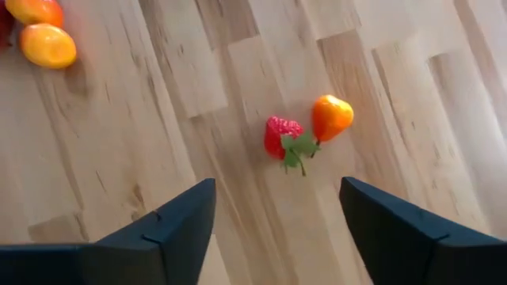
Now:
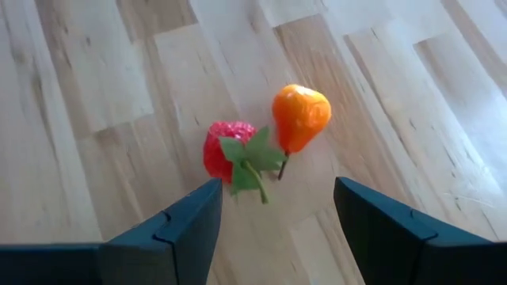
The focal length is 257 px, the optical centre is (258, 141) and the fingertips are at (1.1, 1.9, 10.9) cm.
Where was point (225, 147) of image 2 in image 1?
[283, 141]
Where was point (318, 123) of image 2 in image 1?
[343, 125]
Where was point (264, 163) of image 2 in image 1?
[305, 150]
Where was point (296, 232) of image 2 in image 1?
[320, 192]
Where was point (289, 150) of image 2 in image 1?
[320, 139]
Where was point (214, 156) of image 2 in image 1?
[273, 144]
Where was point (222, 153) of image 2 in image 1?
[280, 142]
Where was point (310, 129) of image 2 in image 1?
[337, 128]
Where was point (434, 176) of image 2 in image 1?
[421, 165]
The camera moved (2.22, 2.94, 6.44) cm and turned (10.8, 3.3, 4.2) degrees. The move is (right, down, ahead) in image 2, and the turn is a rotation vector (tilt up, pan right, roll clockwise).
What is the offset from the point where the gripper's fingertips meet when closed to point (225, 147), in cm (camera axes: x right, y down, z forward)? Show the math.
Match in image 1: (283, 141)
Lens distortion: small
Corrected for the turn = (283, 141) rotated by (-10.8, -3.3, -4.2) degrees = (270, 189)
Parallax in x = 270 - 225 = 45 px
Pixels from centre = 270 - 258 = 12 px
Depth = (focal length · move right - pixels from centre · move ahead) / parallax = (257 · 2.22 - 12 · 6.44) / 45 = (570.54 - 77.28) / 45 = 493.26 / 45 = 11.0 cm
Right of the camera = (x - centre x) · depth / focal length = (225 - 258) · 11.0 / 257 = -1.4 cm
Down from the camera = (y - centre y) · depth / focal length = (147 - 141) · 11.0 / 257 = 0.3 cm
Offset = (right, down, depth) - fingertips = (-1.4, 0.3, 11.0) - (1.1, 1.9, 10.9) = (-2.5, -1.6, 0.1) cm
Between the fingers? maybe
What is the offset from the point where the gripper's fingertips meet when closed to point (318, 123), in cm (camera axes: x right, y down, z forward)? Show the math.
Match in image 1: (343, 125)
Lens distortion: small
Corrected for the turn = (343, 125) rotated by (-10.8, -3.3, -4.2) degrees = (328, 168)
Parallax in y = 168 - 123 = 45 px
Pixels from centre = 168 - 141 = 27 px
Depth = (focal length · move down - pixels from centre · move ahead) / parallax = (257 · 2.94 - 27 · 6.44) / 45 = (755.58 - 173.88) / 45 = 581.7 / 45 = 12.9 cm
Right of the camera = (x - centre x) · depth / focal length = (318 - 258) · 12.9 / 257 = 3.0 cm
Down from the camera = (y - centre y) · depth / focal length = (123 - 141) · 12.9 / 257 = -0.9 cm
Offset = (right, down, depth) - fingertips = (3.0, -0.9, 12.9) - (1.1, 1.9, 10.9) = (1.9, -2.8, 2.0) cm
Between the fingers? no
